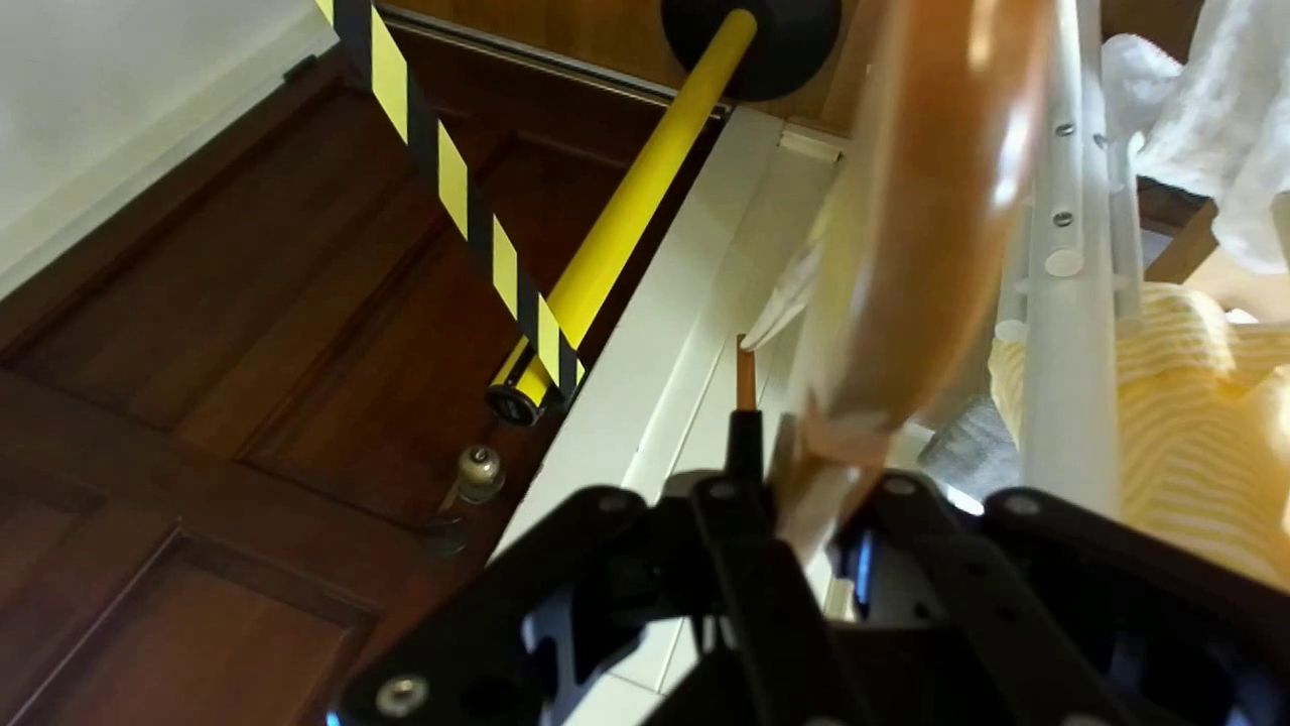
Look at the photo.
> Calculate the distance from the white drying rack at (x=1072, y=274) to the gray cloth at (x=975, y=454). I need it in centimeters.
My estimate is 68.8 cm.
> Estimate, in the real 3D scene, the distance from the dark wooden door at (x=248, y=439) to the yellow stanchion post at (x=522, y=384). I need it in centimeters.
About 48.7 cm.
